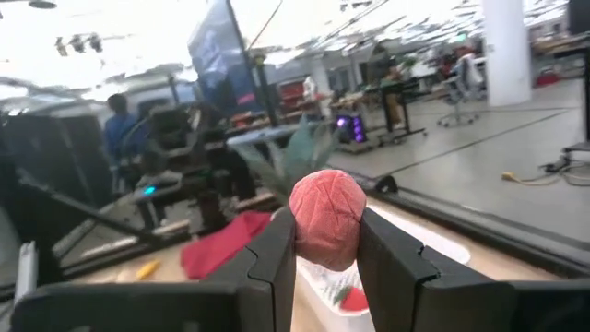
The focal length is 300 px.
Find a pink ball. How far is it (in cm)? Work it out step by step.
Location: (328, 197)
Opposite edges: (316, 263), (333, 170)
Span in the image = √((333 - 316)² + (263 - 170)²) = 95 px
Real span ≈ 3.4 cm
Depth = focal length × real span / span in the image = 300 × 3.4 / 95 = 10.7 cm
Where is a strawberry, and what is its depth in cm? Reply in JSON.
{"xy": [351, 298], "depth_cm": 34.2}
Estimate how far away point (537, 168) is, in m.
2.762
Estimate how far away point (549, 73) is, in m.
5.520
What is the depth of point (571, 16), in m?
2.368
